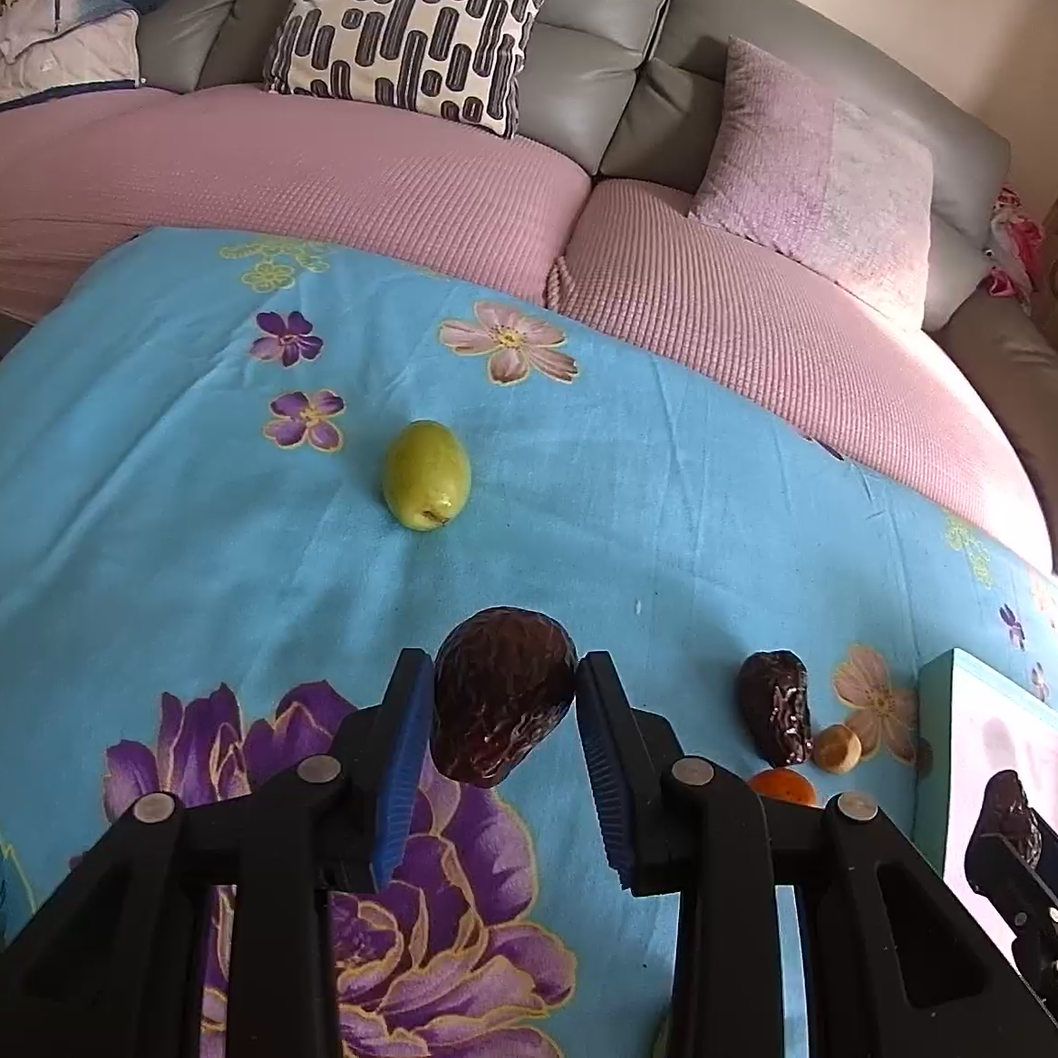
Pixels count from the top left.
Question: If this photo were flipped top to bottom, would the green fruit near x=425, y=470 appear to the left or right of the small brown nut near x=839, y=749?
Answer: left

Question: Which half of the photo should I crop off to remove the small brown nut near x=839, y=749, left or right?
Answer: right

